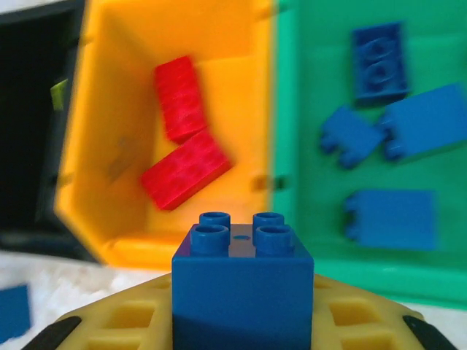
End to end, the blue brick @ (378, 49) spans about 48mm.
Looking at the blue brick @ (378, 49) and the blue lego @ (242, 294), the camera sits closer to the blue lego.
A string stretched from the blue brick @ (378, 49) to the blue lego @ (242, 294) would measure 186mm.
